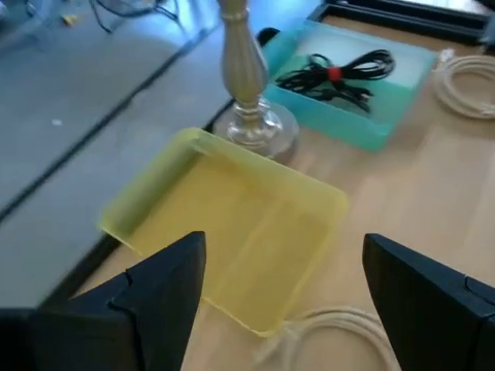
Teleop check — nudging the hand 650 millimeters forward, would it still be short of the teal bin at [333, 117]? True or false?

False.

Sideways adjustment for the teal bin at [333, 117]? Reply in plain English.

The left/right gap between the gripper fingers and the teal bin at [333, 117] measures 108 millimeters to the right.

